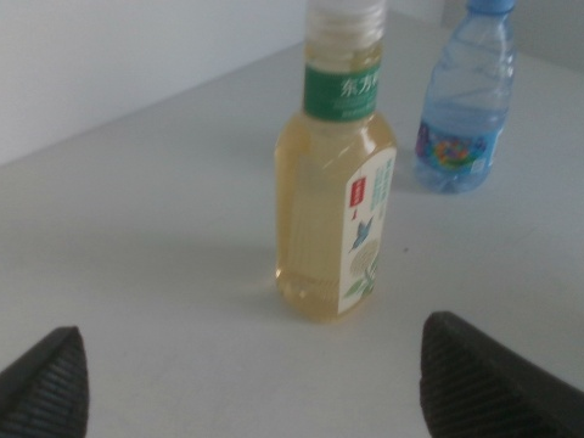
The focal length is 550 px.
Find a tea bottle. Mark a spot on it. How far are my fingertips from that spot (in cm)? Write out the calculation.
Where the fingertips would meet: at (264, 353), depth ≈ 11.9 cm
Tea bottle: at (331, 208), depth ≈ 31.9 cm
Ahead = object depth - fingertip depth = 31.9 - 11.9 = 20.0 cm
Right of the fingertips ≈ 4.5 cm
Down from the fingertips ≈ -3.6 cm
Total distance = sqrt(ahead^2 + right^2 + down^2) = sqrt(20.0^2 + 4.5^2 + (-3.6)^2) = 20.8 cm
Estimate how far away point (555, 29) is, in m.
0.757
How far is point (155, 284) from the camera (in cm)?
42.0
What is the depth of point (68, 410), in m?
0.104
